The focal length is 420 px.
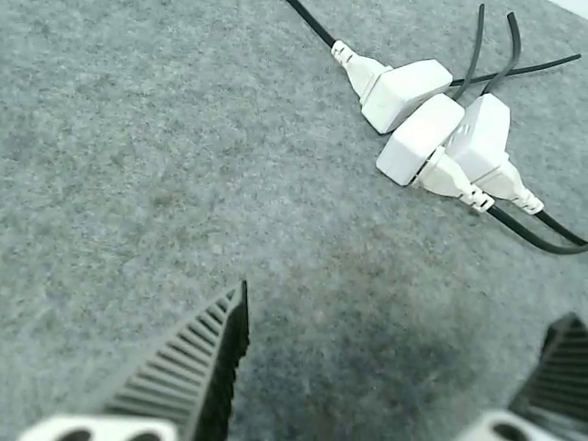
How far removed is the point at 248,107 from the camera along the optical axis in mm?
176

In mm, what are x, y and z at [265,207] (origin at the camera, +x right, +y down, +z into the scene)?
(-7, -5, 163)

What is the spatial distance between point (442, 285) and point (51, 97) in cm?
16.9

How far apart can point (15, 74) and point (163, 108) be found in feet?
0.179

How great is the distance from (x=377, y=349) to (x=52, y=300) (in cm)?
11.4

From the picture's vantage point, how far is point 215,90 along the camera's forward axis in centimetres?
17.4

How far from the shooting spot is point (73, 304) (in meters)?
0.136

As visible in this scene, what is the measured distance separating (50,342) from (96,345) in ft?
0.045

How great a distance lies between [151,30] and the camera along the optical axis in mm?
177

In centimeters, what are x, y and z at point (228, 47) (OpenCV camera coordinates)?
(-2.5, -7.6, 18.4)

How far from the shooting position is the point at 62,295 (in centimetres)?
13.6

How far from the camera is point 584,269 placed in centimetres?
19.1

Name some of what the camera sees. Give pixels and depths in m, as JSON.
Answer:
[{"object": "desk", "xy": [138, 138], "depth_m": 0.158}]

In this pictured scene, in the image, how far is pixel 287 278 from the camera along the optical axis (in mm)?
156

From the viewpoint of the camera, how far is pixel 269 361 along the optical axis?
146mm
